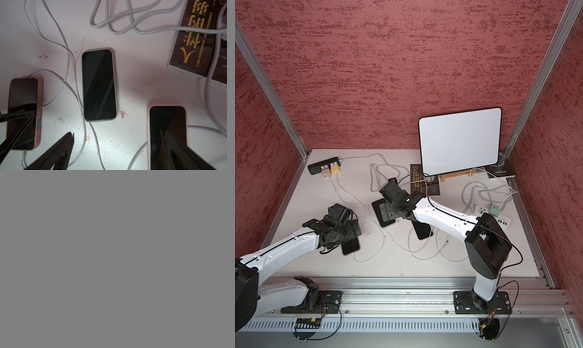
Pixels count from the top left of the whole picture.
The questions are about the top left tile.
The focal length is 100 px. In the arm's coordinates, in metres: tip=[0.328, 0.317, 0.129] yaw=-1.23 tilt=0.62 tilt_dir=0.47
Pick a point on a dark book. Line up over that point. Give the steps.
Dark book: at (212, 44)
Where the gripper would land: (122, 116)
Offset right in the picture ≈ 0.191 m
Offset up in the picture ≈ 0.144 m
Picture right, in the arm's axes = (cos(yaw), sin(yaw)) = (cos(-1.23), sin(-1.23)) = (0.334, -0.942)
Picture up, in the arm's axes = (-sin(yaw), cos(yaw)) = (0.942, 0.334)
Move = offset right · picture right + offset up · picture up = 0.191 · (0.334, -0.942) + 0.144 · (0.942, 0.334) = (0.199, -0.132) m
Target = tip + move = (0.328, 0.317) + (0.199, -0.132) = (0.527, 0.185) m
Distance to move = √(0.199² + (-0.132)²) = 0.239 m
Already lined up (within 0.02 m)? 0.239 ≥ 0.02, so no
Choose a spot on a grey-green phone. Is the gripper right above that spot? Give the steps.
Grey-green phone: at (99, 85)
Where the gripper would land: (122, 116)
Offset right in the picture ≈ -0.052 m
Offset up in the picture ≈ 0.064 m
Picture right, in the arm's axes = (cos(yaw), sin(yaw)) = (cos(-1.23), sin(-1.23)) = (0.334, -0.942)
Picture up, in the arm's axes = (-sin(yaw), cos(yaw)) = (0.942, 0.334)
Move = offset right · picture right + offset up · picture up = -0.052 · (0.334, -0.942) + 0.064 · (0.942, 0.334) = (0.043, 0.070) m
Target = tip + move = (0.328, 0.317) + (0.043, 0.070) = (0.371, 0.387) m
Distance to move = √(0.043² + 0.070²) = 0.082 m
Lined up (within 0.02 m)? 0.082 ≥ 0.02, so no
